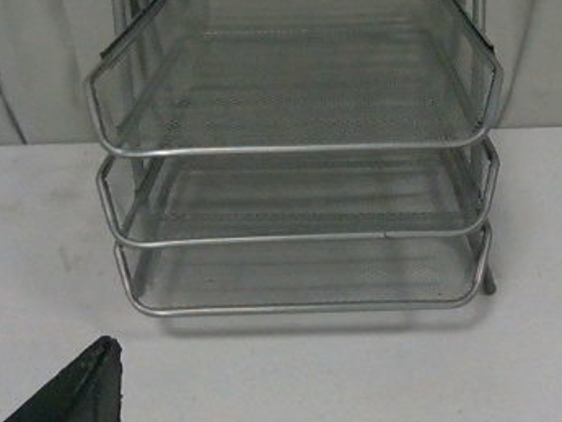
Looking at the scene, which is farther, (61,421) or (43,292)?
(43,292)

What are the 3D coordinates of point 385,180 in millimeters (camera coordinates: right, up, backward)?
(108, 32, -663)

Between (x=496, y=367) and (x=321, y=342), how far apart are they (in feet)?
0.41

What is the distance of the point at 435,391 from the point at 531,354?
0.08 meters

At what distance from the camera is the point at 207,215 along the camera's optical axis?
626mm

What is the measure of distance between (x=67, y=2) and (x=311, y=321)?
419 millimetres

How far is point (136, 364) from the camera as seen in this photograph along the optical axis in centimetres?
47.1

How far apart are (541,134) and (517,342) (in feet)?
1.15

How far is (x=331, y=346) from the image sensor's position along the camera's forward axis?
1.547 feet

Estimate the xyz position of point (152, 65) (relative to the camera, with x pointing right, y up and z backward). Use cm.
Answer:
(-11.2, 12.8, -57.2)

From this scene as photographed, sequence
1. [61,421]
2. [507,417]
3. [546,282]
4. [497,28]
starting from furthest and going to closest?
[497,28] > [546,282] > [507,417] > [61,421]

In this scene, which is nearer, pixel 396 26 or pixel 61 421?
pixel 61 421

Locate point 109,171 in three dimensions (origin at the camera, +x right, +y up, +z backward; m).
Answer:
(-0.121, 0.028, -0.468)

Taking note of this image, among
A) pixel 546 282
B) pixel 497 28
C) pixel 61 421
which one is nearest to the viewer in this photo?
pixel 61 421

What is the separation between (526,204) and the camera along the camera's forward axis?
61.5 cm

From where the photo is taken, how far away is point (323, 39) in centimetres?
69.4

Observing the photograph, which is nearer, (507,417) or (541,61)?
(507,417)

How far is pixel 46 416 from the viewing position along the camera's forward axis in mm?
81

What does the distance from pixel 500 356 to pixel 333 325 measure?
123 millimetres

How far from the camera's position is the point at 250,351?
1.554 ft

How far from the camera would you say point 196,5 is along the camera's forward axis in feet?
2.23

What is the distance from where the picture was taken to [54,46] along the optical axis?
2.326ft

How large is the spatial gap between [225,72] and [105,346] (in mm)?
650
